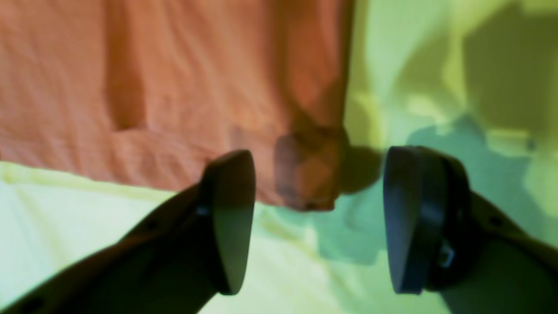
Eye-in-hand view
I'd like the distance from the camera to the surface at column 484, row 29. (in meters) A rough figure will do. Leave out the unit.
0.11

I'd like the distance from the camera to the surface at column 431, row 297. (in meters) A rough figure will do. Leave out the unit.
0.15

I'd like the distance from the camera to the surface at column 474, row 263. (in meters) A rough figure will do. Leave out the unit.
0.07

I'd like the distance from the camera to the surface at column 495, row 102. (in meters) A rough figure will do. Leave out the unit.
0.11

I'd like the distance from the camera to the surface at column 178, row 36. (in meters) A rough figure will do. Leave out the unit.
0.16

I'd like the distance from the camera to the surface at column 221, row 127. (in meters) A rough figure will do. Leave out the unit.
0.17

